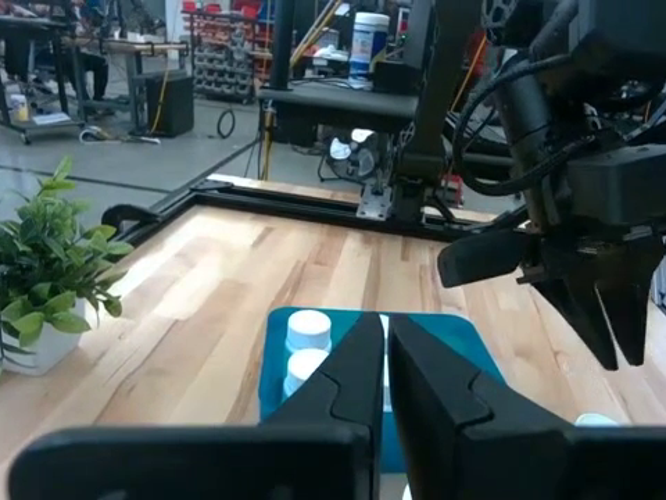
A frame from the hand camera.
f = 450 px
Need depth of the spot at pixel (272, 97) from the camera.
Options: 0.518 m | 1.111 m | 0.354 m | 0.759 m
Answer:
1.111 m
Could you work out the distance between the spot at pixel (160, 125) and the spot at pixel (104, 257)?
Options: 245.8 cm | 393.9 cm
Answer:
393.9 cm
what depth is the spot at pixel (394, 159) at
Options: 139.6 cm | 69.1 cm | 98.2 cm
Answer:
69.1 cm
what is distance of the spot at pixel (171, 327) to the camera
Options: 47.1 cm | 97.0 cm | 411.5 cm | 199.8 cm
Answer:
47.1 cm
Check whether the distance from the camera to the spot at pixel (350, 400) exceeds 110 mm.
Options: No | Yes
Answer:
No
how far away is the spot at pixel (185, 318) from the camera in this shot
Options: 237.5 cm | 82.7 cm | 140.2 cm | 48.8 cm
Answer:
48.8 cm
